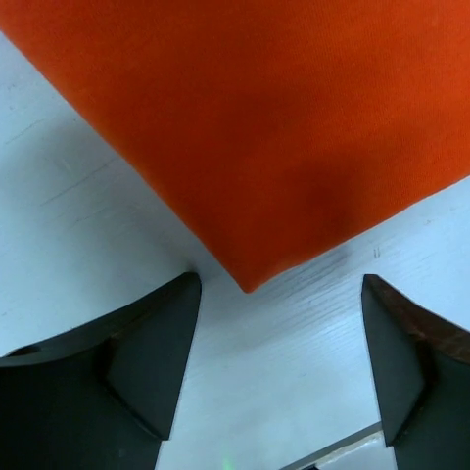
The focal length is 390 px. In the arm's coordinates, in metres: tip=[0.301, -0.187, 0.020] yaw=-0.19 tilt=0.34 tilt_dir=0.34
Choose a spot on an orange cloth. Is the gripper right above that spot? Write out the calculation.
Orange cloth: pixel (287, 124)
Where the gripper would land: (272, 266)
Gap right in the image: about 0.002 m
Gap up in the image: about 0.067 m
Image right, in the arm's axes = (cos(yaw), sin(yaw)) = (cos(-0.19), sin(-0.19)) = (0.982, -0.189)
Image up, in the arm's axes = (-sin(yaw), cos(yaw)) = (0.189, 0.982)
Move = gap right * image right + gap up * image up = 0.002 * (0.982, -0.189) + 0.067 * (0.189, 0.982) = (0.015, 0.065) m
Target = tip + move = (0.301, -0.187) + (0.015, 0.065) = (0.316, -0.122) m
Distance to move = sqrt(0.015^2 + 0.065^2) = 0.067 m
Lined up (within 0.02 m)? 0.067 >= 0.02, so no
